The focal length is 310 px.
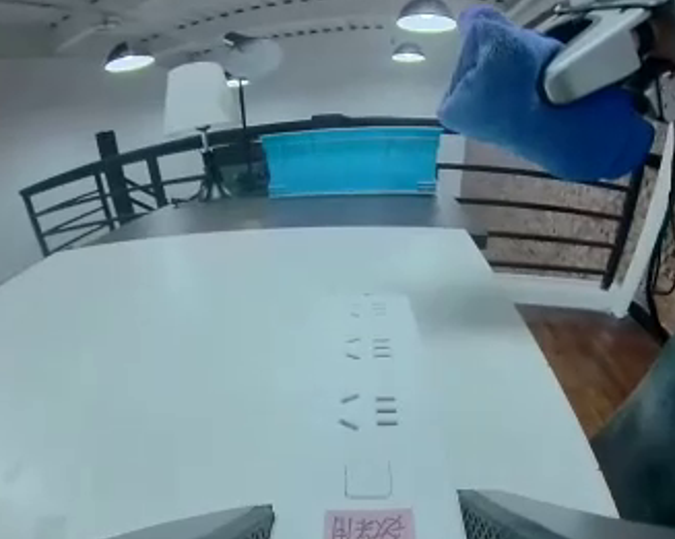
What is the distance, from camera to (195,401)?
16.0 centimetres

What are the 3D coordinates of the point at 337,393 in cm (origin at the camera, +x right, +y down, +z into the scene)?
(0.0, 5.3, 12.7)

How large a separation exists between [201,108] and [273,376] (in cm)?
80.0

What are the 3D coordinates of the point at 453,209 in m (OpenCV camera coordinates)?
(0.208, -0.114, 0.554)

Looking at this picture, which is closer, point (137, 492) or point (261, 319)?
point (137, 492)

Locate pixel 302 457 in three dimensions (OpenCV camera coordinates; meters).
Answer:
(-0.014, 0.070, 0.103)

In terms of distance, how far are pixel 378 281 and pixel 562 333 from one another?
158.6 centimetres

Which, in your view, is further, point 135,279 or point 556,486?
point 135,279

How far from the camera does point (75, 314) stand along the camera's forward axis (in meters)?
0.284

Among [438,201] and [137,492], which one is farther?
[438,201]

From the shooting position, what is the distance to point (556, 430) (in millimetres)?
119

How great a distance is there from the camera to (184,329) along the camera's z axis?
23.6cm

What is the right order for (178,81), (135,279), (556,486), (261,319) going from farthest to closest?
(178,81) → (135,279) → (261,319) → (556,486)

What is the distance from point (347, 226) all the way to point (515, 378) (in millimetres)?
354

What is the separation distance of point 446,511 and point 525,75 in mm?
215

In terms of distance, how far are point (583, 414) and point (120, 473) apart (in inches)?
53.98

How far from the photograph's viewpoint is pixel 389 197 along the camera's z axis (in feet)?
2.231

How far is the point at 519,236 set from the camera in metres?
1.623

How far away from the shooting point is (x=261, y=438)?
0.134 m

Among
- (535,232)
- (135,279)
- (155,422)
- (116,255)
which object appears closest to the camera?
(155,422)

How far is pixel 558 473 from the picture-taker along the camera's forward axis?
9.7 centimetres

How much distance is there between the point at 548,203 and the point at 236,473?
6.374ft

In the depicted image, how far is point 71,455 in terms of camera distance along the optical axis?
0.123 m
